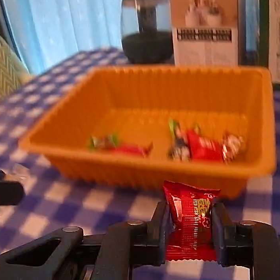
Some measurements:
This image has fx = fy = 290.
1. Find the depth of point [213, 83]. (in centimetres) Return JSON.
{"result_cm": 40.3}
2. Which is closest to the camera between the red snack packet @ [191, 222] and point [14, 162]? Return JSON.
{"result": "red snack packet @ [191, 222]"}
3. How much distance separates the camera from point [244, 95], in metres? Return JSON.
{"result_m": 0.391}
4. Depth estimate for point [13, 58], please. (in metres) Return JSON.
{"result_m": 1.399}
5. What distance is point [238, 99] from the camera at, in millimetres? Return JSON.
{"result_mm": 398}
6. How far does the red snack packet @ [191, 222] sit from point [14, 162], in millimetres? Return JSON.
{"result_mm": 346}
